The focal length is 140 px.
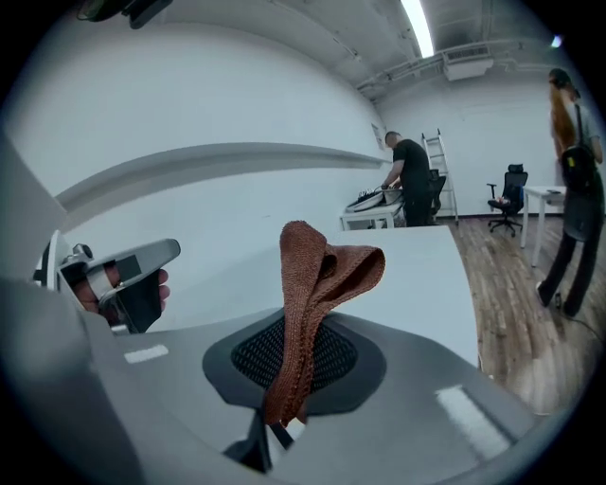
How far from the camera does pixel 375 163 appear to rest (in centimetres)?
239.0

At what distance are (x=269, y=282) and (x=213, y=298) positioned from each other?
24.4 centimetres

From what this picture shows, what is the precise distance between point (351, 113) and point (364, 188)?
1159mm

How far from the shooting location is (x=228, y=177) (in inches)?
32.89

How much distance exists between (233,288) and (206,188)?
2.052 ft

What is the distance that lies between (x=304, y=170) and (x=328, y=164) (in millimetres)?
395

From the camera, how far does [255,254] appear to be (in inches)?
37.39

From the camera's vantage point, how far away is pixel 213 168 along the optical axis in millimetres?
768

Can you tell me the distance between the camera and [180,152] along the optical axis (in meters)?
0.555

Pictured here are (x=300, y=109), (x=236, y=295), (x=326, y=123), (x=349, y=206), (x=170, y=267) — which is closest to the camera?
(x=236, y=295)

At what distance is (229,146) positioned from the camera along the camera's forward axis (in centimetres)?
71.7

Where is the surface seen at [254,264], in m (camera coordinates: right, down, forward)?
(-0.273, 0.143, 0.790)

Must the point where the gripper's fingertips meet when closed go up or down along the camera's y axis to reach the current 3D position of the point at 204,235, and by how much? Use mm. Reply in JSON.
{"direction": "up", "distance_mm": 79}

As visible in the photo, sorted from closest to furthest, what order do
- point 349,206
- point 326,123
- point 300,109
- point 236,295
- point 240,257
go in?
point 236,295 < point 240,257 < point 300,109 < point 326,123 < point 349,206

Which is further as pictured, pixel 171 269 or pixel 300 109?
pixel 300 109

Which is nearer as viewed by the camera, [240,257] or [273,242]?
[240,257]

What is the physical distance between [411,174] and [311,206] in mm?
1027

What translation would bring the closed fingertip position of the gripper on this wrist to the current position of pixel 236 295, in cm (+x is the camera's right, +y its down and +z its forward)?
(-24.5, 15.9, 39.4)

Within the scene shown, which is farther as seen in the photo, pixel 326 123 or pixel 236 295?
pixel 326 123

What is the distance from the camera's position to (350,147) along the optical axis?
1498mm

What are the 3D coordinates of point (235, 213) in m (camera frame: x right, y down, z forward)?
(-0.430, -0.169, 0.867)

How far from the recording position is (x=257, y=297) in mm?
452

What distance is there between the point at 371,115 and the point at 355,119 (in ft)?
3.419

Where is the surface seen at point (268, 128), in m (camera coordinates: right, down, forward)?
(-0.234, -0.781, 0.840)

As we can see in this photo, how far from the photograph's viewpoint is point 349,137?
1503mm

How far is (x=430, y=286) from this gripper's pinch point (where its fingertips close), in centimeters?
35.3

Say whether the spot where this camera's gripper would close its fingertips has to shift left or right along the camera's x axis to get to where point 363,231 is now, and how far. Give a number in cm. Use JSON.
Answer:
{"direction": "right", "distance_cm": 37.2}
